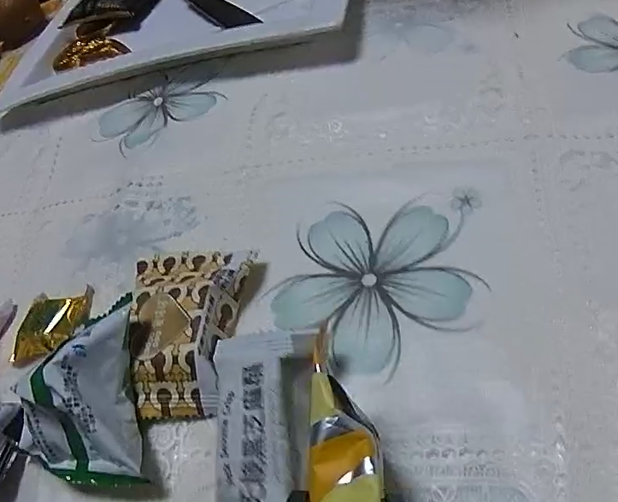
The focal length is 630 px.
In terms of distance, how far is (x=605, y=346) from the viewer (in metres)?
0.19

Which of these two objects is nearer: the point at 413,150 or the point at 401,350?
the point at 401,350

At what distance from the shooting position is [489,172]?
0.25 meters

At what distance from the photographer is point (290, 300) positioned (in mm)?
236

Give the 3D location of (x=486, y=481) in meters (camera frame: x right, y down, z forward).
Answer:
(0.052, 0.066, 0.172)

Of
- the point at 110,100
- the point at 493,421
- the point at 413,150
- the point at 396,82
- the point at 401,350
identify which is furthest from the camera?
the point at 110,100

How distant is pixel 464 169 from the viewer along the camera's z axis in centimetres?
25.1

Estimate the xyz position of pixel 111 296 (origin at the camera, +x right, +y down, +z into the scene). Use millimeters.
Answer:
(-85, 18, 266)

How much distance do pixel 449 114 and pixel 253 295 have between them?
11.8cm

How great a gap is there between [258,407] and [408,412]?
4.7cm

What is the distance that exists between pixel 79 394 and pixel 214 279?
2.50 inches

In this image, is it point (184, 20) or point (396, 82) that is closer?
point (396, 82)

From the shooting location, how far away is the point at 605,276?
20.2 centimetres

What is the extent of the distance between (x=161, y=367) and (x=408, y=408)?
0.275 feet

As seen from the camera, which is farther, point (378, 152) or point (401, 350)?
point (378, 152)

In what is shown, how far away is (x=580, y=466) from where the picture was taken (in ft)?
0.54

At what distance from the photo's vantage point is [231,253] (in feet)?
0.81

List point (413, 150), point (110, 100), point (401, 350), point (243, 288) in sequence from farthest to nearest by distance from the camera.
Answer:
point (110, 100)
point (413, 150)
point (243, 288)
point (401, 350)

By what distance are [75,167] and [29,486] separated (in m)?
0.18

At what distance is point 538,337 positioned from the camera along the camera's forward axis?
0.643 feet

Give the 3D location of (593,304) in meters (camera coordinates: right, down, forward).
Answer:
(0.094, 0.016, 0.197)

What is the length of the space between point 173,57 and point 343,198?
0.492ft

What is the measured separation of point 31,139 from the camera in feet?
1.24
